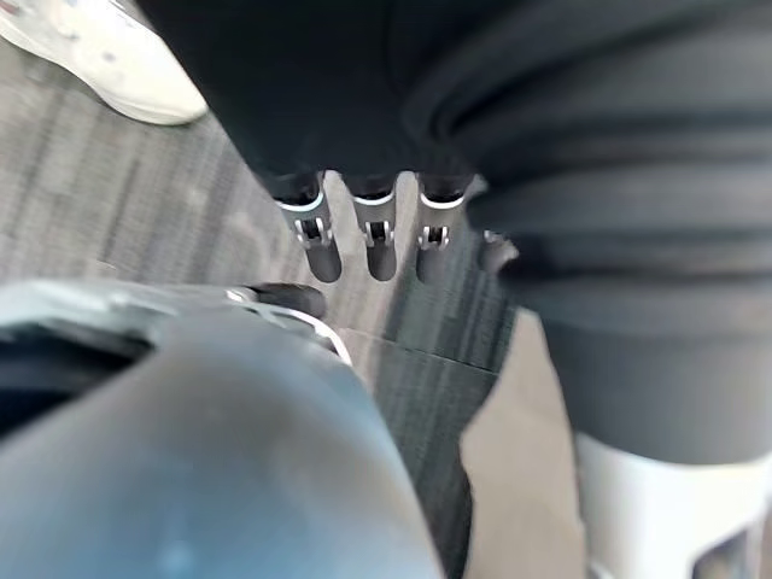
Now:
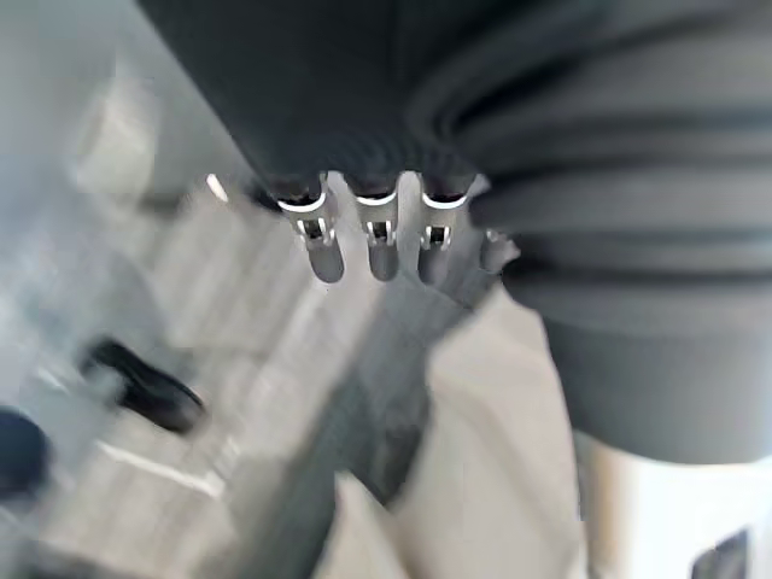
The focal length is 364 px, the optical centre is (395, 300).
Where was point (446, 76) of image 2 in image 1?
on the gripper
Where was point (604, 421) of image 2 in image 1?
on the gripper
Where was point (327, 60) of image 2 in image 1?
on the gripper
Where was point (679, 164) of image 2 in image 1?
on the gripper
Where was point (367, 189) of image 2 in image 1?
on the gripper
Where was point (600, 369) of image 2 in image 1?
on the gripper
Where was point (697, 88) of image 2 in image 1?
on the gripper
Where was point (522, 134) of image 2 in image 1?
on the gripper
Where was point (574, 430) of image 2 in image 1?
on the gripper
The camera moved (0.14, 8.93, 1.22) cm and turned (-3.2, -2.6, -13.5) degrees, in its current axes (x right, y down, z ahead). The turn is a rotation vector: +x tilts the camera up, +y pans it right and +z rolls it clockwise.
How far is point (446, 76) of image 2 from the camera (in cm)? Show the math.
Match in image 1: it moves with the camera, so can't triangulate
Depth by eye ≈ 5.8 cm
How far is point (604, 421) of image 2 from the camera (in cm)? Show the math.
Match in image 1: it moves with the camera, so can't triangulate
Depth by eye ≈ 8.1 cm
